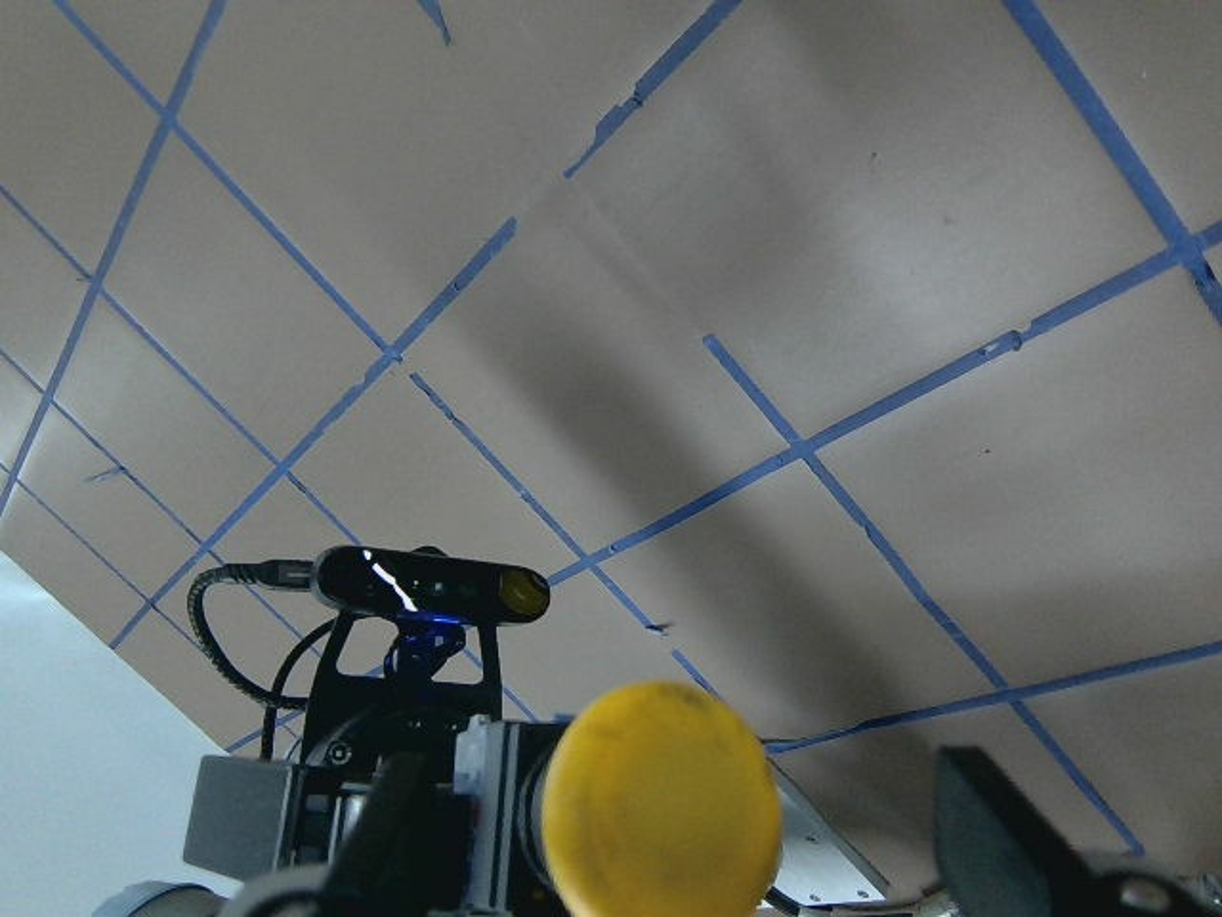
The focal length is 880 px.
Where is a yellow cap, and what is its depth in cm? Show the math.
Pixel: (659, 793)
Opposite edges: (543, 799), (778, 799)
Span in the image = 778 - 543 = 235 px
True span ≈ 3.6 cm
Distance from the camera = focal length * true span / span in the image = 880 * 3.6 / 235 = 13.5 cm
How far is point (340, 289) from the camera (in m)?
0.69
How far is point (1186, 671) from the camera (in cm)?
57.4
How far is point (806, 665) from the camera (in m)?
0.72
